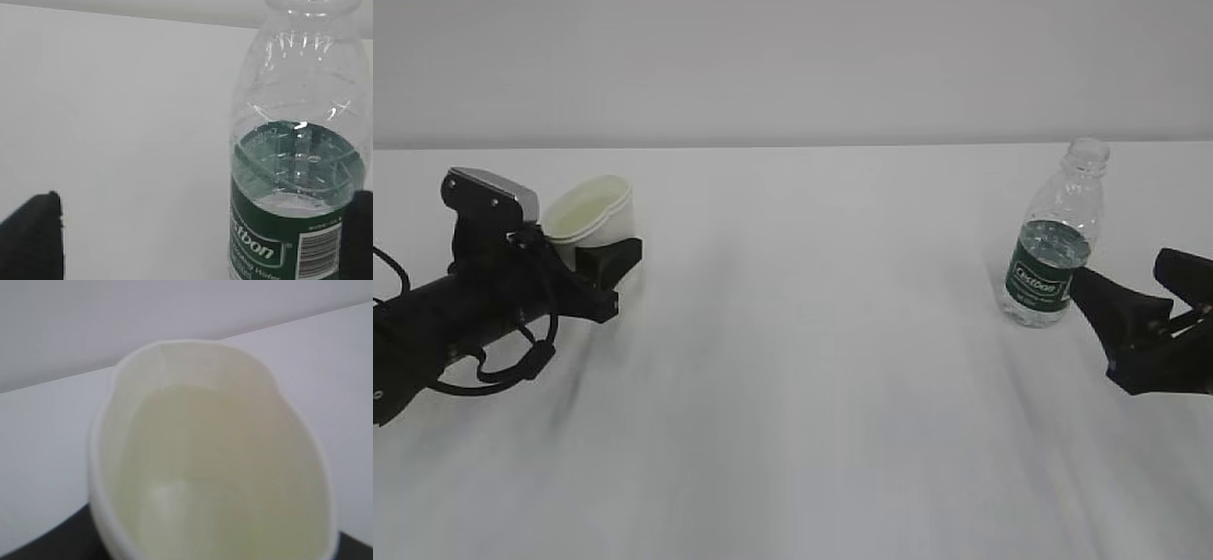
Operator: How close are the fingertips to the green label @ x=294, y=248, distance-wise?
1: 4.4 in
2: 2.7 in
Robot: 1
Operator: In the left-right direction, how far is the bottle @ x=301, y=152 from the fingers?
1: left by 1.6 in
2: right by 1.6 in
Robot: 2
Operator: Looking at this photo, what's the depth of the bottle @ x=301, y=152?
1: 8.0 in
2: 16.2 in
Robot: 1
